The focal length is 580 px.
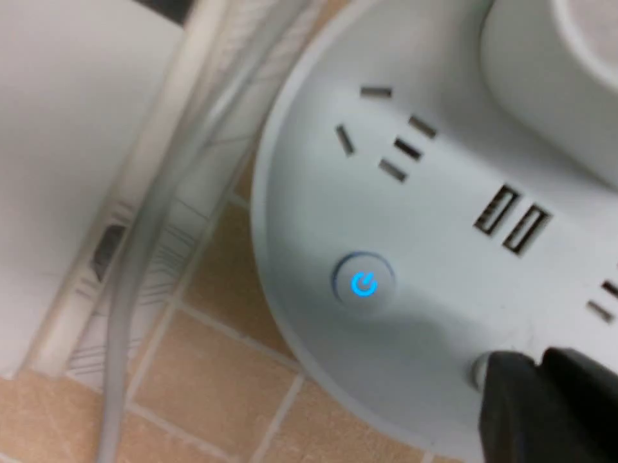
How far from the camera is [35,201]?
0.150 metres

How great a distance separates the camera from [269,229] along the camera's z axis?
0.152 meters

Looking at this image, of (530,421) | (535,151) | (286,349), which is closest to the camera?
(530,421)

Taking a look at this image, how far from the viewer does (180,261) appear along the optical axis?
0.183 meters

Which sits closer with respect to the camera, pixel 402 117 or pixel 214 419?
pixel 402 117

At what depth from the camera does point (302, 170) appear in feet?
0.485

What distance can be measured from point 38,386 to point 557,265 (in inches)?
6.49

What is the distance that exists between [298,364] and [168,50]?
0.101 m

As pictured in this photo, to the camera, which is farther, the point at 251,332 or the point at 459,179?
the point at 251,332

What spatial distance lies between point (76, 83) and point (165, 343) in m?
0.085

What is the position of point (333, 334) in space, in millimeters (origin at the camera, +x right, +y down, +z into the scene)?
(6, 27, 154)

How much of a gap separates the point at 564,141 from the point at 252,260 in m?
0.095

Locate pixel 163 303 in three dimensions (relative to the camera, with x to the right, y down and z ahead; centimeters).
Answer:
(-4.6, 2.3, 18.7)

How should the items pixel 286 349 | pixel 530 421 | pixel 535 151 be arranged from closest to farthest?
pixel 530 421, pixel 535 151, pixel 286 349

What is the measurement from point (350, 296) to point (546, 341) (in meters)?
0.051

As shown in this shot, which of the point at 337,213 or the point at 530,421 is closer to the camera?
the point at 530,421

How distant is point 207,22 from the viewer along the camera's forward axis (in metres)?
0.147

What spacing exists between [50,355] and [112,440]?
44mm

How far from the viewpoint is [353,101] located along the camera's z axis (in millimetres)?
144

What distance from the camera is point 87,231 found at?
0.152 meters

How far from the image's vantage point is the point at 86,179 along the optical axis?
14.8 centimetres

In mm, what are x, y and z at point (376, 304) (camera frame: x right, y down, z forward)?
(17, 19, 150)

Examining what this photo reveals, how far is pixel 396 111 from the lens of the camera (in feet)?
0.470
